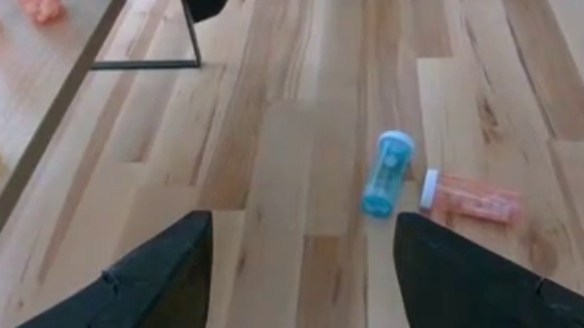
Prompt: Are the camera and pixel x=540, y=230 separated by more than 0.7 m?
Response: No

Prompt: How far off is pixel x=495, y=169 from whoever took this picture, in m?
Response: Around 0.385 m

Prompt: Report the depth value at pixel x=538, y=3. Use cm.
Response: Around 51.2 cm

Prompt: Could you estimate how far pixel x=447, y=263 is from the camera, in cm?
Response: Around 8.5 cm

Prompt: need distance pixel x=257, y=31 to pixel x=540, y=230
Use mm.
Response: Around 321 mm

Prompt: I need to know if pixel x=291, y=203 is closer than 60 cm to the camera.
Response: Yes

